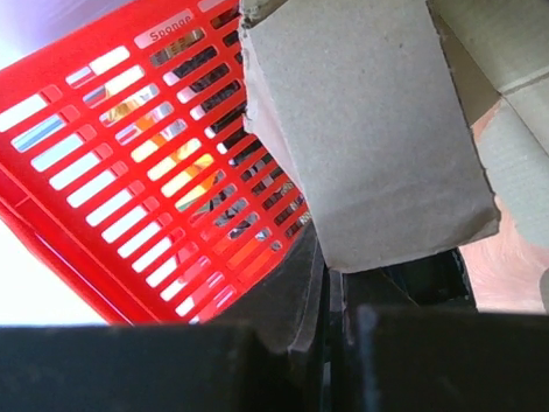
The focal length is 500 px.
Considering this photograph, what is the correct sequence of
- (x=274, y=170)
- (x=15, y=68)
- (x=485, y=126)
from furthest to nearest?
(x=274, y=170) > (x=15, y=68) > (x=485, y=126)

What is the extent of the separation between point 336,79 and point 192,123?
0.873ft

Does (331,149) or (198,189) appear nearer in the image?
(331,149)

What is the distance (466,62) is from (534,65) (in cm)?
3.7

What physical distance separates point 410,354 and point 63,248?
33.5 cm

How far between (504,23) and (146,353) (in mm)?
188

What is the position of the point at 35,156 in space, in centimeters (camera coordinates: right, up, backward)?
(-14.6, 3.1, -32.4)

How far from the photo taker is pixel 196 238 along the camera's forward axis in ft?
1.237

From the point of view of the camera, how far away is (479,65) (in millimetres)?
211

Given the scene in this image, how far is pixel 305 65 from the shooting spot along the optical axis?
106 mm

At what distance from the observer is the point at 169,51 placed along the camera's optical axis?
0.349 metres

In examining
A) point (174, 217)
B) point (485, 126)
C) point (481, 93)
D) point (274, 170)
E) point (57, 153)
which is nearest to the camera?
point (481, 93)

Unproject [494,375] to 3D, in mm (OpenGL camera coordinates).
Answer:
(14, -11, -31)

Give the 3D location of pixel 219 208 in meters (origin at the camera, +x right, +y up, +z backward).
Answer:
(-0.039, -0.001, -0.379)

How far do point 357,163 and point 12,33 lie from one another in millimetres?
679

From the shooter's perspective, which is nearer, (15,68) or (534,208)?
(534,208)

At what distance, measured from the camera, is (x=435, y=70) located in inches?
3.72

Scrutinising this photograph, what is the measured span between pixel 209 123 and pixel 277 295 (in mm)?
286

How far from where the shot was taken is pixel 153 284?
15.03 inches

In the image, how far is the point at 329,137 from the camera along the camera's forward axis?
0.345 ft

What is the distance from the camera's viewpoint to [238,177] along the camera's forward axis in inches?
14.93

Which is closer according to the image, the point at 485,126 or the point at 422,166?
the point at 422,166

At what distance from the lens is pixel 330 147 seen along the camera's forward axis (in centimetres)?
10.5
